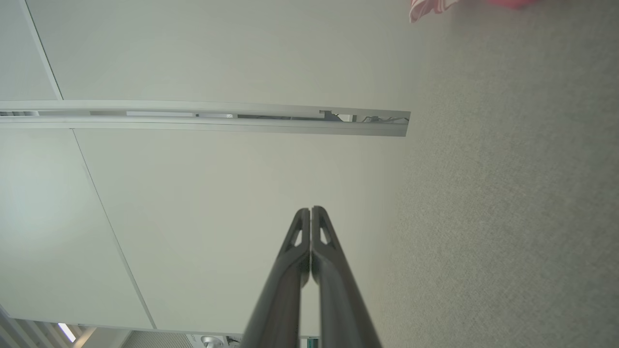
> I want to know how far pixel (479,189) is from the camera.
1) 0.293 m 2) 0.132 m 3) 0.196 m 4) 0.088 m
3)
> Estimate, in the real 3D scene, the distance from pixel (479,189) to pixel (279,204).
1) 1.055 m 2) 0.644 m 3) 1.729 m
2)
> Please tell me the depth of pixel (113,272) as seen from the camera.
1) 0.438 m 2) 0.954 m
2)
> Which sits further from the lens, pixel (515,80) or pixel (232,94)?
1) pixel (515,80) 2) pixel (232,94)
2)
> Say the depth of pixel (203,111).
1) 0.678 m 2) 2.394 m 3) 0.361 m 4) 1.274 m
1)
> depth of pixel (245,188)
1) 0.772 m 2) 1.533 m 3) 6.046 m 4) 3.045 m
1)
